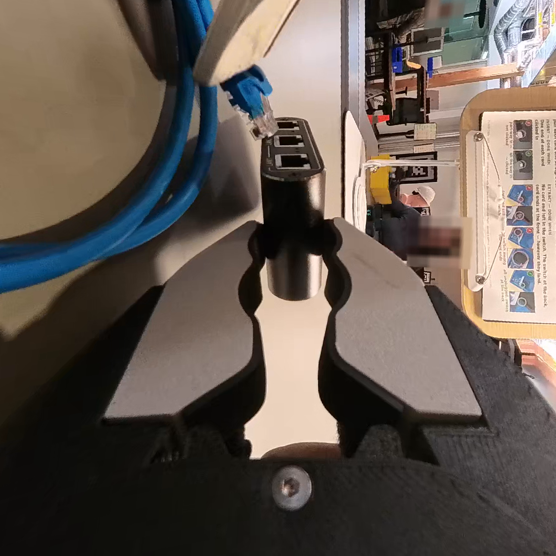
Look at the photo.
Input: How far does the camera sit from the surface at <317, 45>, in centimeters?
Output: 28.5 centimeters
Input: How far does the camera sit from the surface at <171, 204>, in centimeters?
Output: 10.8 centimeters
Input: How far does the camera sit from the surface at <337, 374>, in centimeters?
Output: 7.3 centimeters
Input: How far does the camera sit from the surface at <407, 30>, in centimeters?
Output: 330.2 centimeters
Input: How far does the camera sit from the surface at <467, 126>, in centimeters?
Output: 44.5 centimeters
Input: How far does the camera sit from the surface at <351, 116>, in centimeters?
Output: 41.1 centimeters
